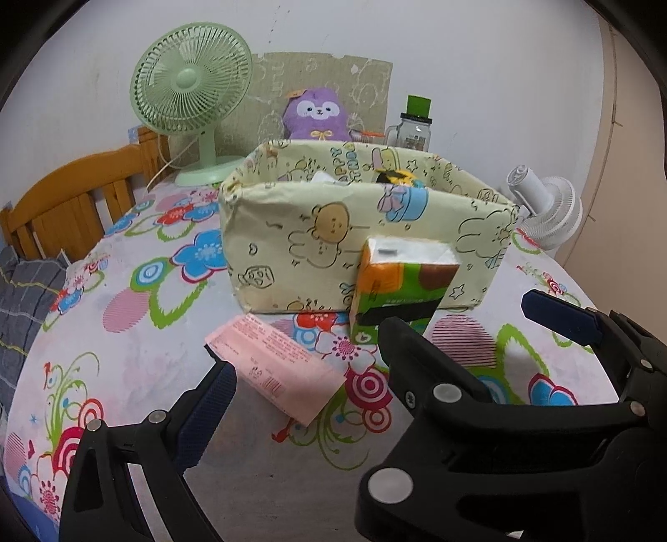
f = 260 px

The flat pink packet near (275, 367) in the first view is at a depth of 5.5 inches.
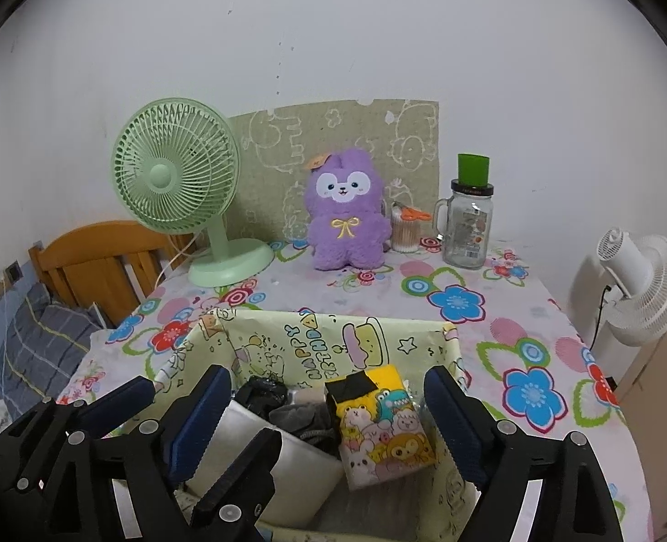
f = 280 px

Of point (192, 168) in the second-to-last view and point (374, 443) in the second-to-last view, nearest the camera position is point (374, 443) in the second-to-last view.
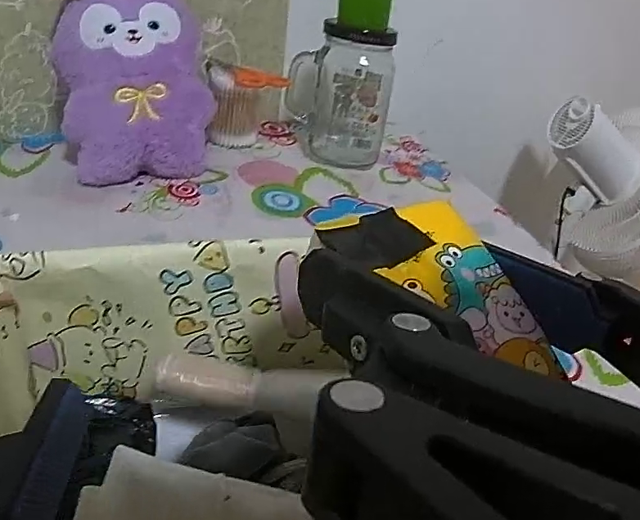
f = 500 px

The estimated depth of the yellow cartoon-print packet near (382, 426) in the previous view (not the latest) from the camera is 5.6 inches.
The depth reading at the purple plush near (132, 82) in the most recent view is 14.9 inches.
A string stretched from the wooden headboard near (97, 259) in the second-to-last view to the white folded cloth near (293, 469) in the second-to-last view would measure 34.9 inches.
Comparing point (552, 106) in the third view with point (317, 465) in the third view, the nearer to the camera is point (317, 465) in the third view.
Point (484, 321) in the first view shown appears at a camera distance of 7.6 inches.
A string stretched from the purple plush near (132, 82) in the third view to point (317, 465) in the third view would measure 15.3 inches.
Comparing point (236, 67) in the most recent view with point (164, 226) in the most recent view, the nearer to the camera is point (164, 226) in the most recent view.
